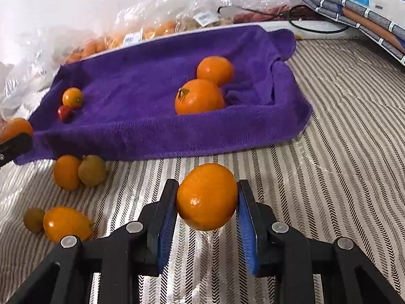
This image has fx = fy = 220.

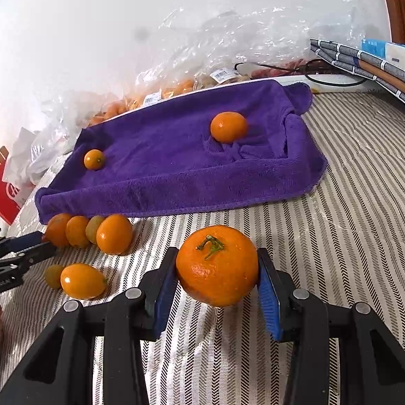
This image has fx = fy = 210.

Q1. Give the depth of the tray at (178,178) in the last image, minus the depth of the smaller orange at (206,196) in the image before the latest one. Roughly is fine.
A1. 64mm

